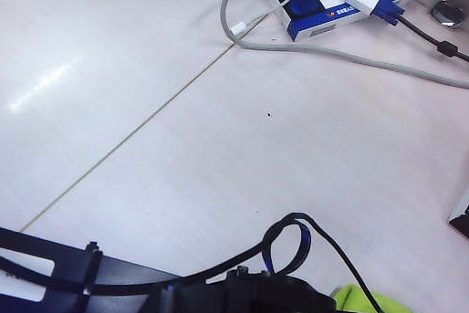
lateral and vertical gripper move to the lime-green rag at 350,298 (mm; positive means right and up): 142, -259
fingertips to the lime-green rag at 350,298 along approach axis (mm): 191
